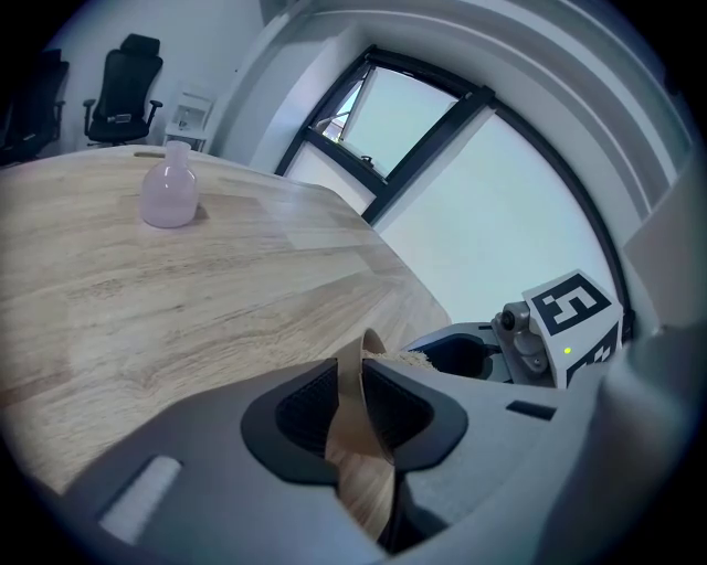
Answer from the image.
Q1. Estimate the distance that separates point (391, 313) and point (386, 199). (Unit: m)
A1. 0.780m

Q2. I need the actual distance from point (363, 139) to point (410, 237), not the on-screen one. (Unit: m)
A2. 0.933m

Q3. Which is closer: point (386, 199), point (256, 323)?
A3. point (256, 323)

Q4. Estimate the camera's range to point (391, 313). (Unit: m)
A4. 0.339m

Q5. Point (363, 139) and point (410, 237): which is further from the camera?
A5. point (363, 139)

Q6. closest to cam between point (366, 226) and point (391, 234)?
A6. point (366, 226)

